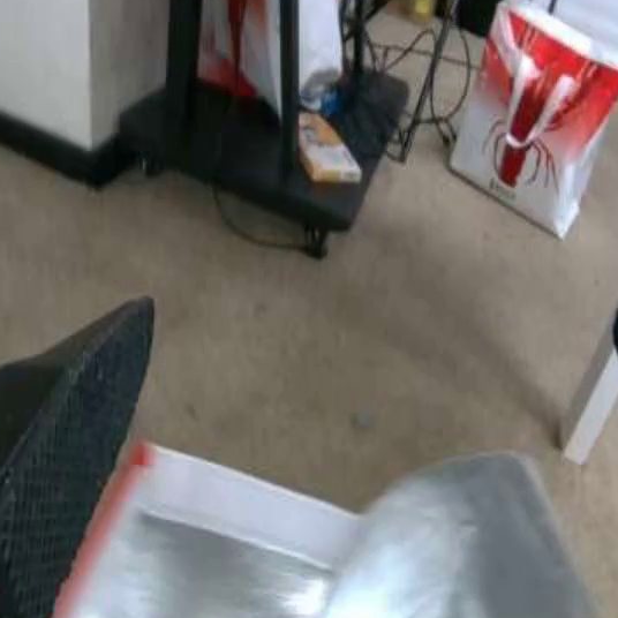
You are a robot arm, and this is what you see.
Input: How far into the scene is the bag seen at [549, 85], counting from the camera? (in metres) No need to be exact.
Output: 1.13 metres
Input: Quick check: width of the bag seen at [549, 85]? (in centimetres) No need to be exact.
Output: 27 centimetres
